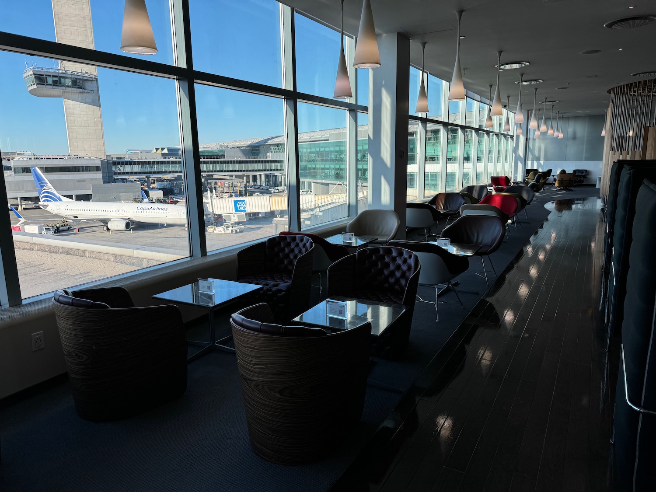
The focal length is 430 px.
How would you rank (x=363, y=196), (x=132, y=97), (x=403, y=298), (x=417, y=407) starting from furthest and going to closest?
1. (x=363, y=196)
2. (x=132, y=97)
3. (x=403, y=298)
4. (x=417, y=407)

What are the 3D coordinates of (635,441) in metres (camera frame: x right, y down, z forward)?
(1.37, 0.87, 1.91)

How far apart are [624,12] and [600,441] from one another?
5776 millimetres

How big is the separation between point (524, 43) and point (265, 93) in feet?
15.4

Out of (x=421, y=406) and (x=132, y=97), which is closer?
(x=421, y=406)

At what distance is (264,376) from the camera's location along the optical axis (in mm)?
2301

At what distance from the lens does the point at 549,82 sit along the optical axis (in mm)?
11461

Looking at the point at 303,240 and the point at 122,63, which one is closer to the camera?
the point at 122,63

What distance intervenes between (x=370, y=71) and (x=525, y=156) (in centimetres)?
1739

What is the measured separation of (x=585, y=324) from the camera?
4.46 meters

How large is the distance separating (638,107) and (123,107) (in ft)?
43.3

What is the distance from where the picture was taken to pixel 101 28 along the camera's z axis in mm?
3928

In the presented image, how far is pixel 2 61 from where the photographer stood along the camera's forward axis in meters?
3.39

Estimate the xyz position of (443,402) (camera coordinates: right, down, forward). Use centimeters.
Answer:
(82, 111, 306)

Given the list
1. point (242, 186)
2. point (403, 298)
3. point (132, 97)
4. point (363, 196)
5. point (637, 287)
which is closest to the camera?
point (637, 287)

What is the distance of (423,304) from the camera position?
17.0ft

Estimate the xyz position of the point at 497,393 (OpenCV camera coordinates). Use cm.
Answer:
(125, 109, 317)

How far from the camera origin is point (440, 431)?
2.72 meters

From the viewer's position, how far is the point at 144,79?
4.45 meters

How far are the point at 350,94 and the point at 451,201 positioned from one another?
228 inches

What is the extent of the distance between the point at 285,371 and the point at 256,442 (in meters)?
0.61

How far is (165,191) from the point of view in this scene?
4812 mm

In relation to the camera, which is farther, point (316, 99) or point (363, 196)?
point (363, 196)
